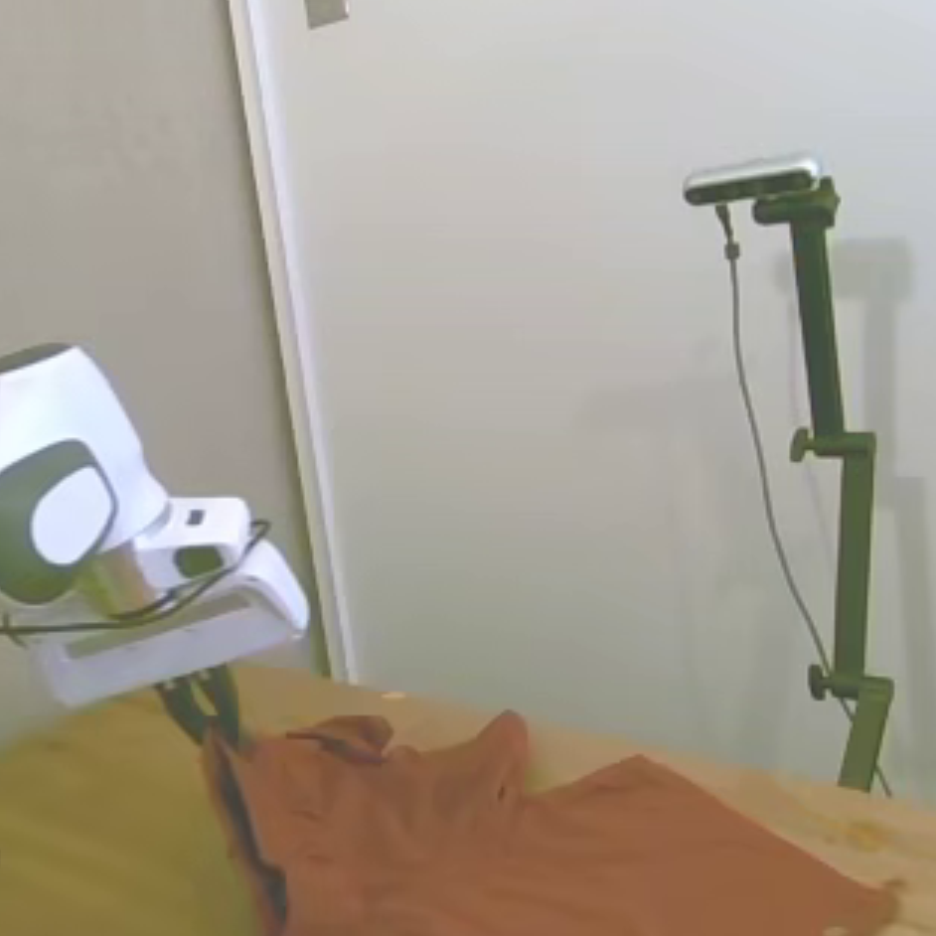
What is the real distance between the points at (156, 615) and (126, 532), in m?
0.082
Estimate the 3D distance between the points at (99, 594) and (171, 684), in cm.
10.7
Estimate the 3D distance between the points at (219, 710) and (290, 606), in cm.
11.3
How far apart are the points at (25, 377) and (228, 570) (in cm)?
18.3
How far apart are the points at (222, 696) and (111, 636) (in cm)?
9.2
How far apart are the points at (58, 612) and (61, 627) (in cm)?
1.1
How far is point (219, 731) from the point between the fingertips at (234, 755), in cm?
3.5
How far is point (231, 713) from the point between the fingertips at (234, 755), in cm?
4.5
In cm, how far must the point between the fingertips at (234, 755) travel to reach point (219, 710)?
5.3
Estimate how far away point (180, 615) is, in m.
0.829
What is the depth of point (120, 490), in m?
0.765
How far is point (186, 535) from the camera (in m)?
0.792
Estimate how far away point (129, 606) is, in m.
0.792
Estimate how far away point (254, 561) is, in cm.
80.4
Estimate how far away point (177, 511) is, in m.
0.819
